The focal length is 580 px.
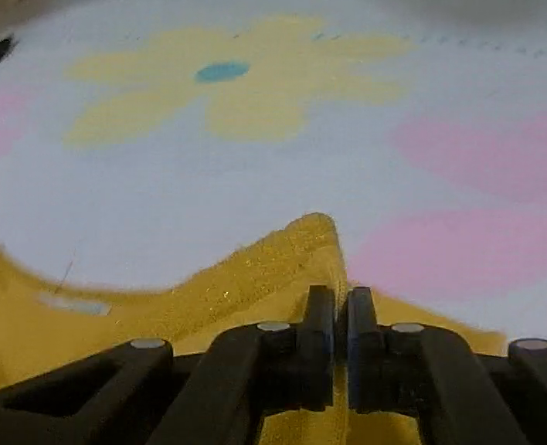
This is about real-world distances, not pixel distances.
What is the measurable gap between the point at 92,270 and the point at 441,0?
0.468 m

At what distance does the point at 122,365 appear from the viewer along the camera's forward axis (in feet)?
0.287

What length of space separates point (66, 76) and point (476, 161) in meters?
0.437

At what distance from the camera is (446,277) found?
0.951 ft

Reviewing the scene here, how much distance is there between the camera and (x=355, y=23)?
56.5cm

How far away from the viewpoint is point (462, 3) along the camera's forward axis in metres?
0.569

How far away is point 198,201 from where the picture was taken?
0.381 metres

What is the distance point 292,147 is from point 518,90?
0.615ft

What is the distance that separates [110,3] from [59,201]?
450 millimetres

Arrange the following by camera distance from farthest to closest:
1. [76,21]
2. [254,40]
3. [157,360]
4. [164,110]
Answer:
[76,21], [254,40], [164,110], [157,360]

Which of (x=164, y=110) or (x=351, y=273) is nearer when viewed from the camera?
(x=351, y=273)

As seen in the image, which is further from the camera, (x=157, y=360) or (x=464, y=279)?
(x=464, y=279)

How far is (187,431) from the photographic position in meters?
0.068

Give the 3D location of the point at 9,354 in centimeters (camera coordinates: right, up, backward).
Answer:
(-13.5, -6.9, -26.8)

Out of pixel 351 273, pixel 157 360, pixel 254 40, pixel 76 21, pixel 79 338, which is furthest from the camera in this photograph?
pixel 76 21

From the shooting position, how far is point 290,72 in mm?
502

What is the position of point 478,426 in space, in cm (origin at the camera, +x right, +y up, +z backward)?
(2.5, -2.6, -6.6)

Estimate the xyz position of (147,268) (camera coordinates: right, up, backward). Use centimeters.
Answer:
(-7.5, -2.8, -33.9)

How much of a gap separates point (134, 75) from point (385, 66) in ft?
0.814

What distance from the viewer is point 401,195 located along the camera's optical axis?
0.349 meters

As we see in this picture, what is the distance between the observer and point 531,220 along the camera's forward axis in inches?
12.17

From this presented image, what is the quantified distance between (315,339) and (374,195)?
0.852 feet

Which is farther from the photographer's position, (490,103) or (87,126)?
(87,126)
